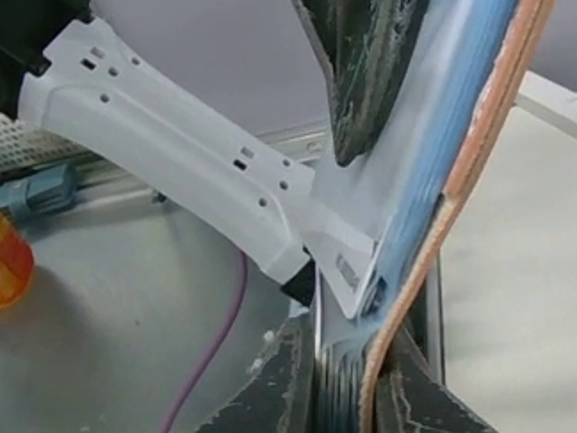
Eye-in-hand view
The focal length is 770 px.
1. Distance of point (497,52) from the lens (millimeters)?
108 mm
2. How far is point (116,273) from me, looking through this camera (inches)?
30.7 in
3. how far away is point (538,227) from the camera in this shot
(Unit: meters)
0.617 m
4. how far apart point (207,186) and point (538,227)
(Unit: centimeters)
29.4 cm
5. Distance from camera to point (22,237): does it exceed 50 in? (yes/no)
no
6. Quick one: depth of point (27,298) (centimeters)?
80.5 cm
